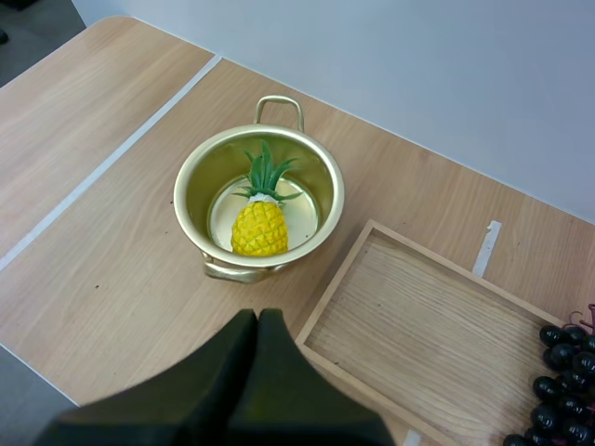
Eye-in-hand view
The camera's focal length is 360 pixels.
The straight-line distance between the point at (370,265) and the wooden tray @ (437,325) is 0.089 metres.
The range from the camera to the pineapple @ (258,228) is 0.345 metres.
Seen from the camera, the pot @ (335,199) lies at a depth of 0.349 metres.
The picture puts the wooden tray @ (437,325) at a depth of 0.356 metres.
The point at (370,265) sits 0.385 metres from the camera.
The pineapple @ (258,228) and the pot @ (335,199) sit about 0.078 metres from each other.
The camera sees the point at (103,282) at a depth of 0.376 metres.
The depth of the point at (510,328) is 0.356 metres.
